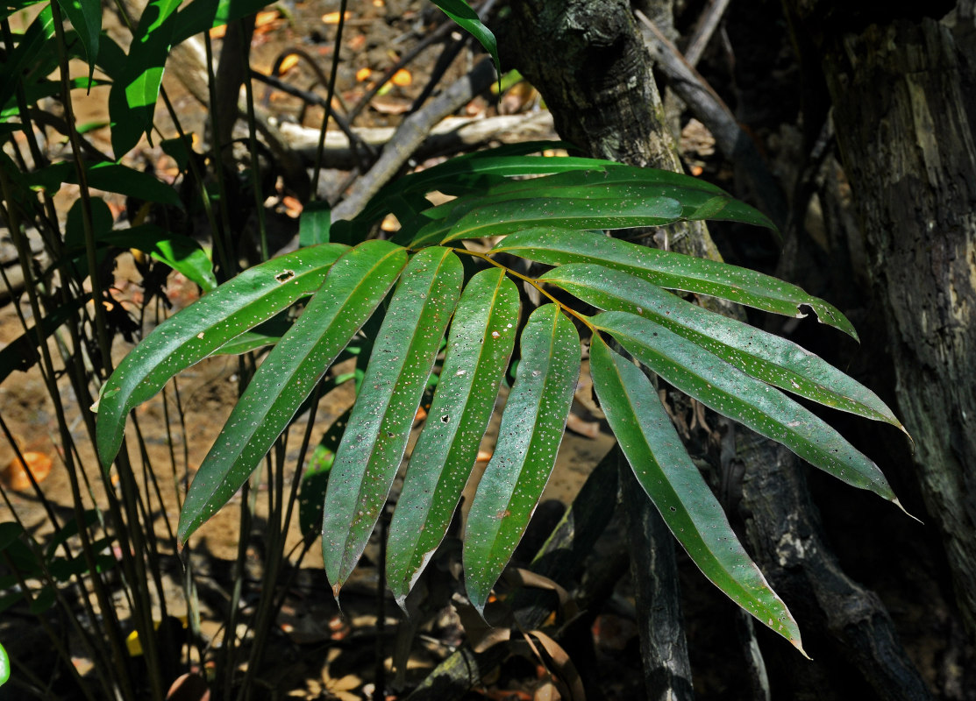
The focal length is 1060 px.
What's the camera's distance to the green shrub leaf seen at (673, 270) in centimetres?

roughly 58.3 centimetres

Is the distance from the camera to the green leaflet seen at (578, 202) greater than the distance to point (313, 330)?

yes

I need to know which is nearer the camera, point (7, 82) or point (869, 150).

point (7, 82)

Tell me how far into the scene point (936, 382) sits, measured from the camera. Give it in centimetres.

roughly 81.6 centimetres

